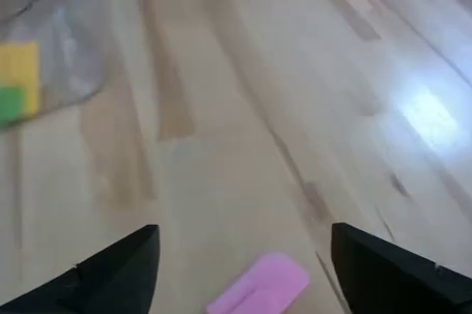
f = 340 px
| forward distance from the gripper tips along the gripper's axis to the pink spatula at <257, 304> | 6.0cm |
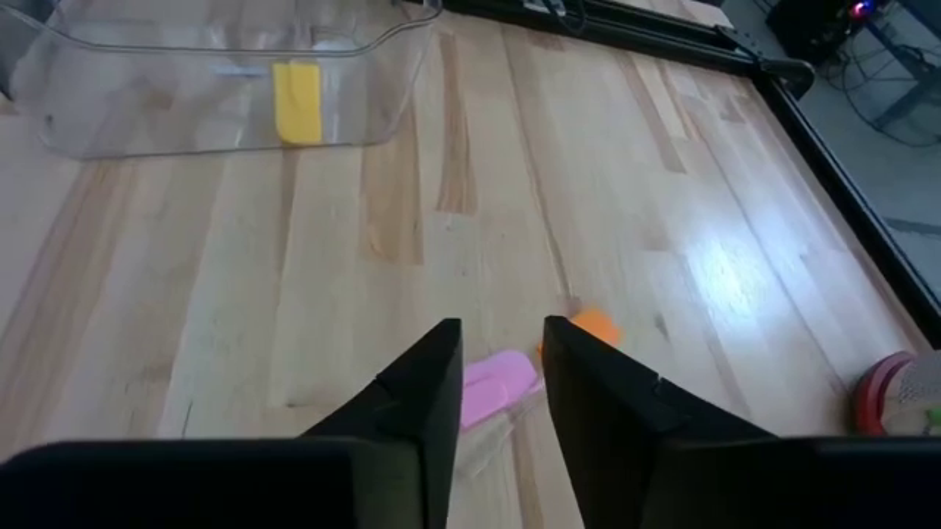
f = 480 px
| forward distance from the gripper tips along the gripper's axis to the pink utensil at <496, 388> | 13.9cm |
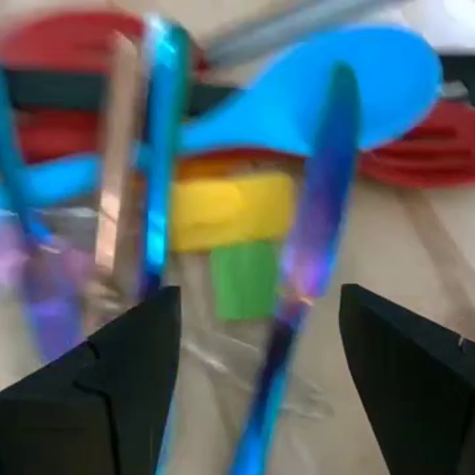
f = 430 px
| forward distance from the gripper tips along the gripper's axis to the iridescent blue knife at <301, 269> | 7.0cm |
